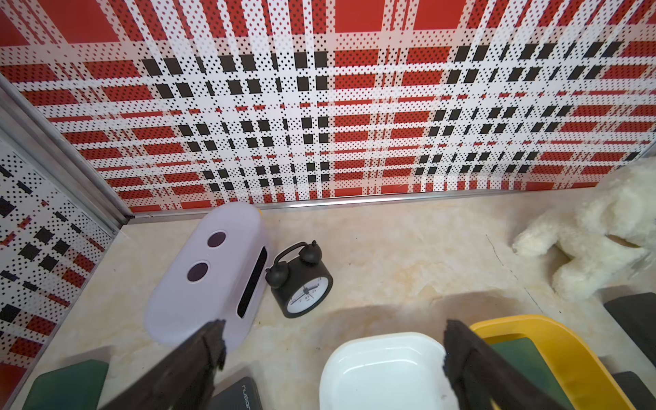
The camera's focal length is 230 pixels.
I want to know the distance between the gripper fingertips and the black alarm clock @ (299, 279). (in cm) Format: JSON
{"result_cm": 23}
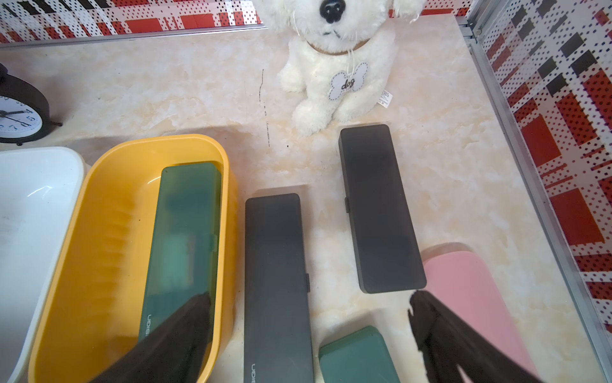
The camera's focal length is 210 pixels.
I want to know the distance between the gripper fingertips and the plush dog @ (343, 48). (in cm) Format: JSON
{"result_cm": 21}
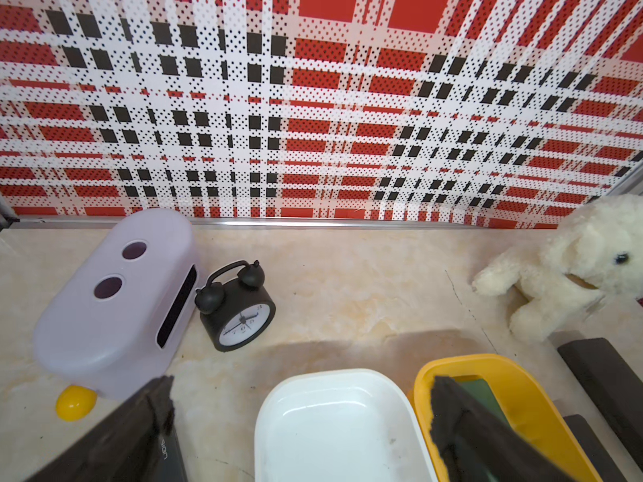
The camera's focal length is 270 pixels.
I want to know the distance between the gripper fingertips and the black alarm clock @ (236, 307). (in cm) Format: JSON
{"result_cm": 23}
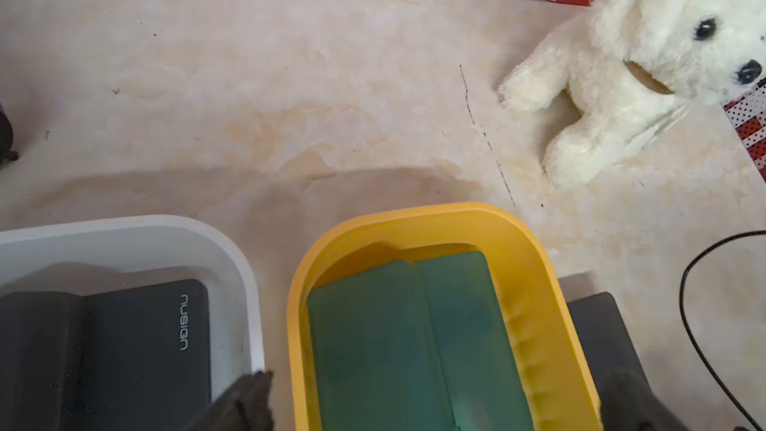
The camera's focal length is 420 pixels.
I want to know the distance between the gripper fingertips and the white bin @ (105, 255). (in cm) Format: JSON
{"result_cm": 21}
